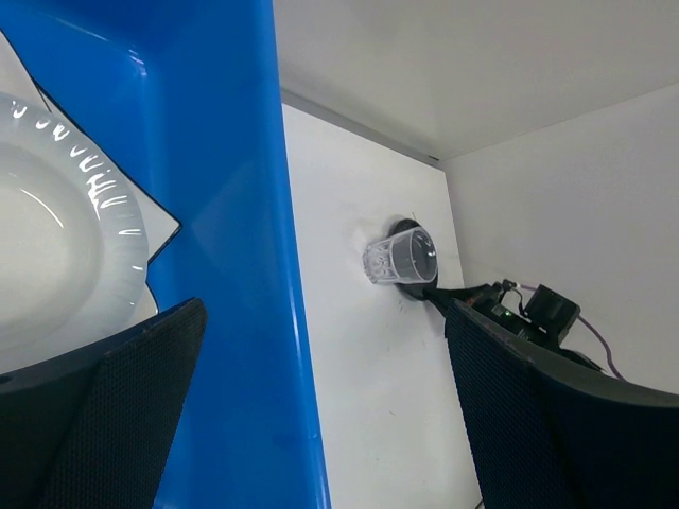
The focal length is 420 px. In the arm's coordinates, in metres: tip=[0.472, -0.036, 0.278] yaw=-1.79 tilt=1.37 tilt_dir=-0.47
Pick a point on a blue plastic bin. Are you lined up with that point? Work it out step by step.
Blue plastic bin: pixel (168, 80)
Spot straight below the gripper: (60, 358)
Offset right in the picture ≈ 0.021 m
Offset up in the picture ≈ 0.256 m
Picture right, in the arm's axes = (cos(yaw), sin(yaw)) = (cos(-1.79), sin(-1.79)) = (-0.217, -0.976)
Picture up, in the arm's axes = (-sin(yaw), cos(yaw)) = (0.976, -0.217)
Move = offset right · picture right + offset up · picture up = 0.021 · (-0.217, -0.976) + 0.256 · (0.976, -0.217) = (0.245, -0.076) m
New position = tip + move = (0.472, -0.036) + (0.245, -0.076) = (0.717, -0.112) m
Distance to move = √(0.245² + (-0.076)²) = 0.257 m
Lined up (within 0.02 m)? 0.257 ≥ 0.02, so no
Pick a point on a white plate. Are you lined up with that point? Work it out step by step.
White plate: pixel (74, 246)
Spot straight below the gripper: (60, 358)
Offset right in the picture ≈ -0.023 m (as if seen from straight overhead; perspective puts the point's pixel right of the landing spot)
Offset up in the picture ≈ 0.069 m
Picture right, in the arm's axes = (cos(yaw), sin(yaw)) = (cos(-1.79), sin(-1.79)) = (-0.217, -0.976)
Picture up, in the arm's axes = (-sin(yaw), cos(yaw)) = (0.976, -0.217)
Move = offset right · picture right + offset up · picture up = -0.023 · (-0.217, -0.976) + 0.069 · (0.976, -0.217) = (0.072, 0.007) m
New position = tip + move = (0.472, -0.036) + (0.072, 0.007) = (0.544, -0.029) m
Distance to move = √(0.072² + 0.007²) = 0.072 m
Lined up (within 0.02 m)? 0.072 ≥ 0.02, so no
